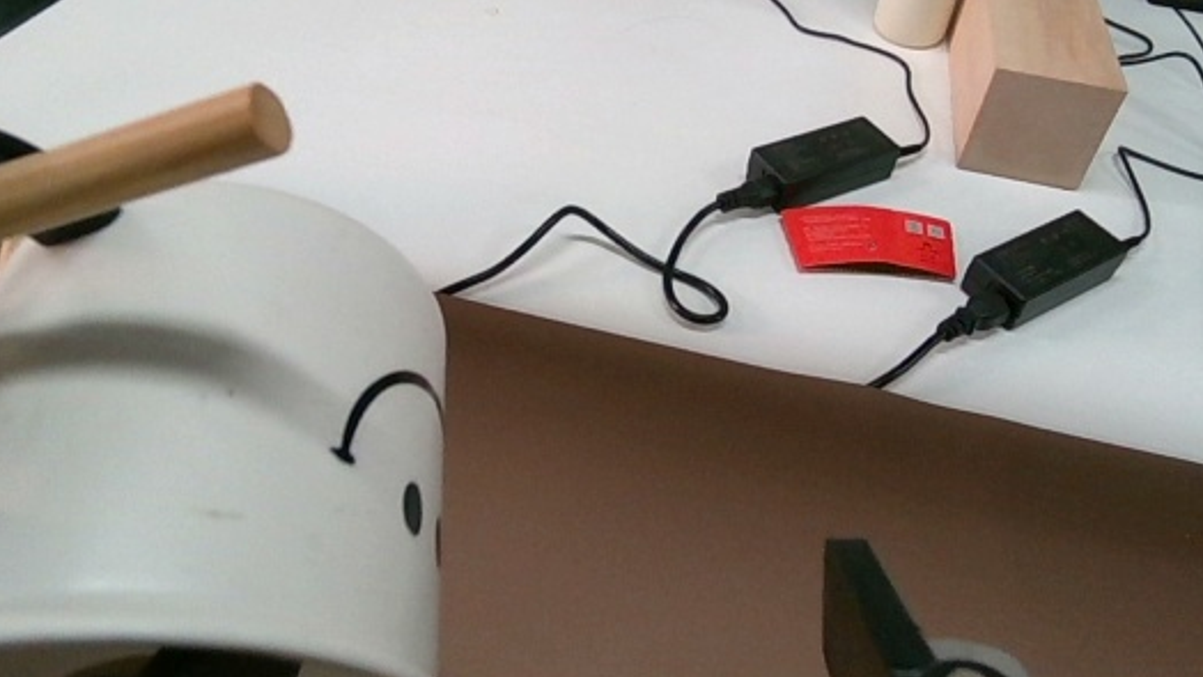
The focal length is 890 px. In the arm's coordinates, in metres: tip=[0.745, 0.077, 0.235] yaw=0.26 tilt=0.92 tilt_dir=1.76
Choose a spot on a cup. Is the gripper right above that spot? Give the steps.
Cup: pixel (157, 446)
Going straight down, the gripper lands: below the image
Error right in the image ≈ -0.059 m
Error up in the image ≈ -0.007 m, after correcting for the viewing angle (in raw pixels, the point is above the landing spot)
Image right, in the arm's axes = (cos(yaw), sin(yaw)) = (cos(0.26), sin(0.26)) = (0.966, 0.257)
Image up, in the arm's axes = (-sin(yaw), cos(yaw)) = (-0.257, 0.966)
Move = error right × image right + error up × image up = -0.059 × (0.966, 0.257) + (-0.007) × (-0.257, 0.966) = (-0.055, -0.022) m
Target = tip + move = (0.745, 0.077) + (-0.055, -0.022) = (0.690, 0.055) m
Distance to move = √((-0.055)² + (-0.022)²) = 0.059 m
Lined up (within 0.02 m)? 0.059 ≥ 0.02, so no
